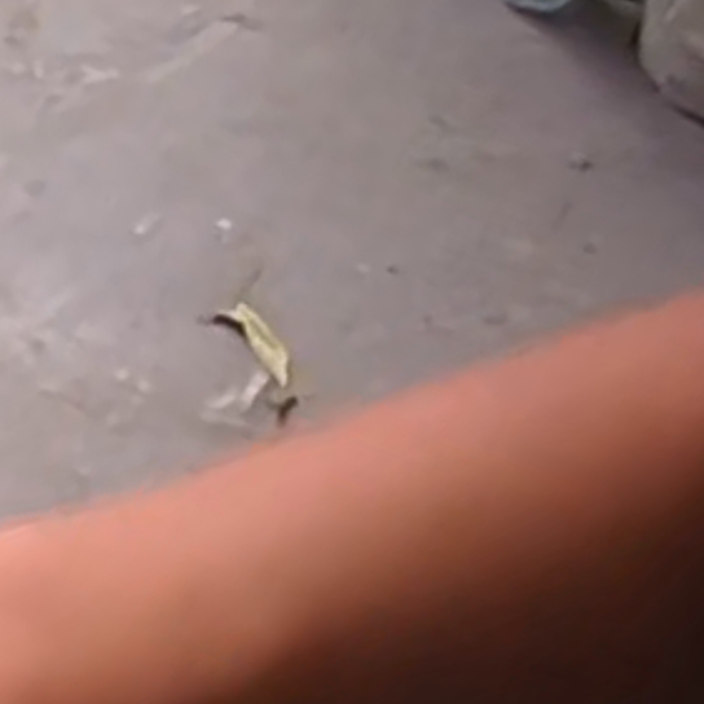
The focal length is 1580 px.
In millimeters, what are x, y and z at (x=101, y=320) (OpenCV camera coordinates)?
(-169, -21, 1061)

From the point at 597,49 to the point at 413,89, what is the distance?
157mm

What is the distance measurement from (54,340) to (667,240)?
43.6 cm

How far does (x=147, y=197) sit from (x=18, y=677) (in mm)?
877

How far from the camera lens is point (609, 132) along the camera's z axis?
1.180m

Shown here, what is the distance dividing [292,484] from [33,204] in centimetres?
84.4

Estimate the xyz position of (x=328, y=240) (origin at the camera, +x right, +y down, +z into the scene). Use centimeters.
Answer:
(-1.7, -8.0, 112.2)

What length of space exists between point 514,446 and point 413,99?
91.1 centimetres

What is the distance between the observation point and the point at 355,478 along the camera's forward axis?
1.021ft

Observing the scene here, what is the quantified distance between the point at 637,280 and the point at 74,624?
88.4 centimetres

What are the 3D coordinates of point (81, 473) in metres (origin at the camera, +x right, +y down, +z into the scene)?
(-0.172, 0.077, 1.002)

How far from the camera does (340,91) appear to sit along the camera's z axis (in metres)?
1.214

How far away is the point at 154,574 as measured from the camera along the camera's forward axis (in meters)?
0.285

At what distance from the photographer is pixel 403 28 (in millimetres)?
1263

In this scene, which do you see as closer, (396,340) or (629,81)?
(396,340)

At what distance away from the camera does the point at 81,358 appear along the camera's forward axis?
103.9 cm

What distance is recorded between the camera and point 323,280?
1096 mm

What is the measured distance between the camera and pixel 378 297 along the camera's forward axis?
1.089m

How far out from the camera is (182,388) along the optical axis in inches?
40.62

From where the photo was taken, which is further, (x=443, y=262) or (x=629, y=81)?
(x=629, y=81)
